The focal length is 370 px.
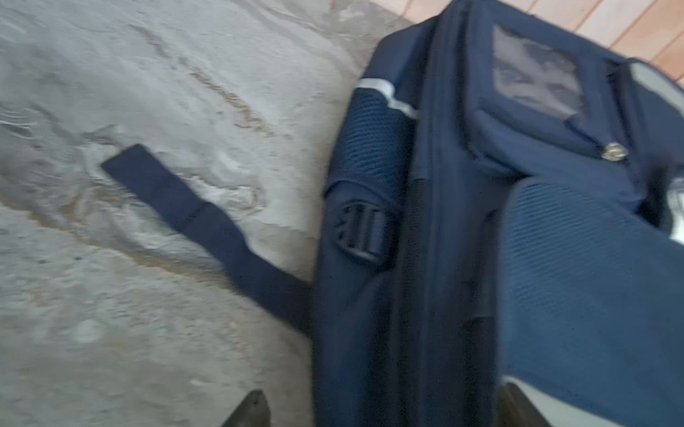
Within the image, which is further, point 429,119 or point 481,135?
point 429,119

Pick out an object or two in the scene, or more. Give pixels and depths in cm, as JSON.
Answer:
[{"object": "loose strap", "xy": [206, 219], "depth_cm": 21.8}]

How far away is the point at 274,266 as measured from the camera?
23.2cm

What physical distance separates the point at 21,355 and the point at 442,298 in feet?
0.597

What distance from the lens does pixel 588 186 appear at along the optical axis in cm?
19.6

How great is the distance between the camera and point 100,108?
243 millimetres

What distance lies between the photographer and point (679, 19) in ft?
1.444

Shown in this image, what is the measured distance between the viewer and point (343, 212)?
21.3cm

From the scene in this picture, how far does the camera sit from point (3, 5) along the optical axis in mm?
255

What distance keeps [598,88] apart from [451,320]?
0.221 m

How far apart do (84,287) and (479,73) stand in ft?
0.793

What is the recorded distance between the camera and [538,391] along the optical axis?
0.418 feet

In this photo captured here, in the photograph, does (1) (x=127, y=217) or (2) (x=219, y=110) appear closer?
(1) (x=127, y=217)

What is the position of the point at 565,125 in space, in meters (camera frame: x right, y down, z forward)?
(0.145, -0.053, 0.225)

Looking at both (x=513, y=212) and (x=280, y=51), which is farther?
(x=280, y=51)

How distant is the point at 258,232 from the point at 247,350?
0.215 feet

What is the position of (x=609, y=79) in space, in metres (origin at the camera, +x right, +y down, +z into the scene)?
(0.216, -0.101, 0.273)

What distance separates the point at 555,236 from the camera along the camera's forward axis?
164 mm
